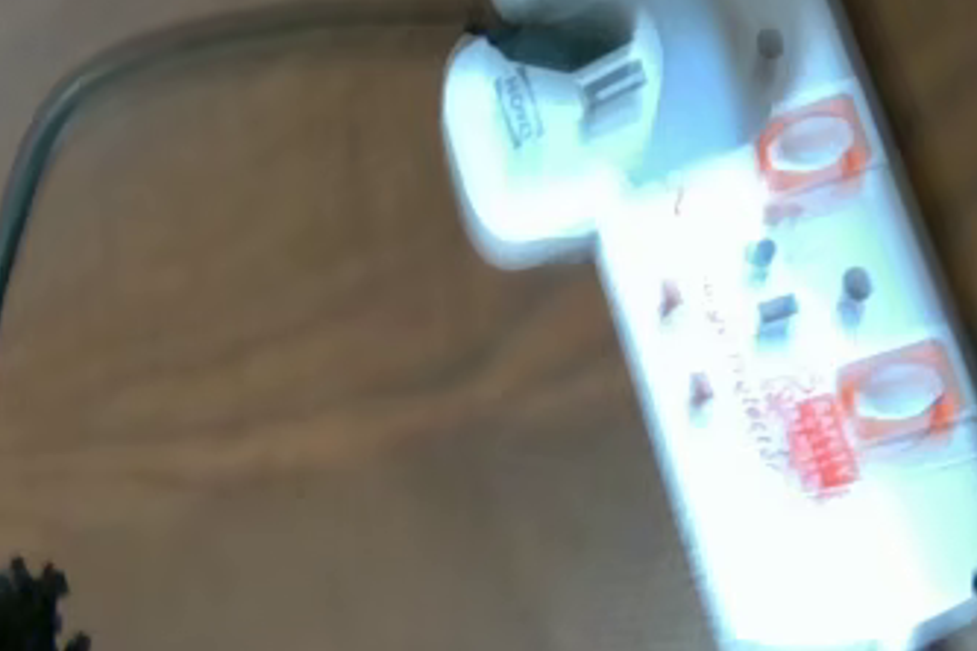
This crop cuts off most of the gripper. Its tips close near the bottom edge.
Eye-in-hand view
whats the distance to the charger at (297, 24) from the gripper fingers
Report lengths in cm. 26.2
